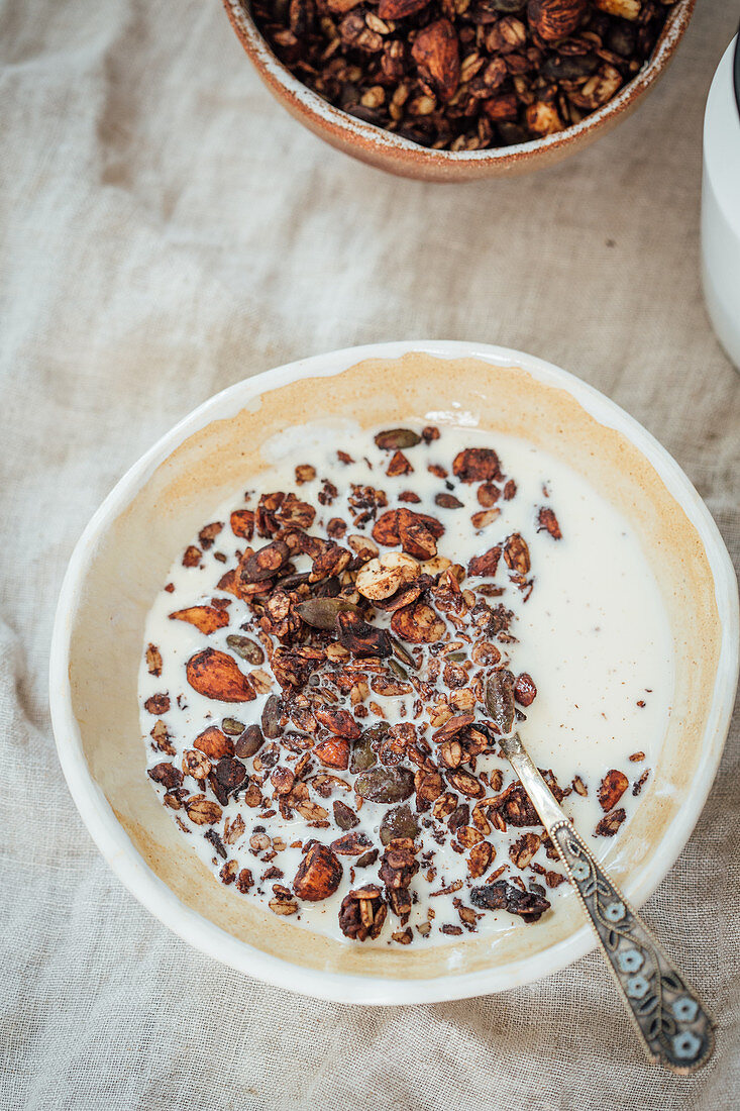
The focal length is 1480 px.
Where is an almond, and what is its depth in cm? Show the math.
Position in the image: (438, 57)
Endpoints: (432, 23), (445, 99)
Apparent size = sqrt((445 - 432)^2 + (99 - 23)^2) = 77 px
True size: about 2.0 cm
Distance = focal length * true size / apparent size = 1480 * 2.0 / 77 = 38.4 cm
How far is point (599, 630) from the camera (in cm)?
37.5
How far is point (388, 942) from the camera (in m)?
0.357
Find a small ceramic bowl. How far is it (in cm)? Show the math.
Position in the image: (239, 459)
Endpoints: (73, 792), (695, 498)
Apparent size = sqrt((695 - 73)^2 + (792 - 498)^2) = 688 px
True size: about 17.3 cm
Distance = focal length * true size / apparent size = 1480 * 17.3 / 688 = 37.2 cm
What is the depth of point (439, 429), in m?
0.403
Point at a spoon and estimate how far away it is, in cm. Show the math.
Position in the image: (620, 935)
Endpoints: (487, 689), (697, 1069)
Apparent size = sqrt((697 - 487)^2 + (1069 - 689)^2) = 434 px
True size: about 9.4 cm
Distance = focal length * true size / apparent size = 1480 * 9.4 / 434 = 32.1 cm
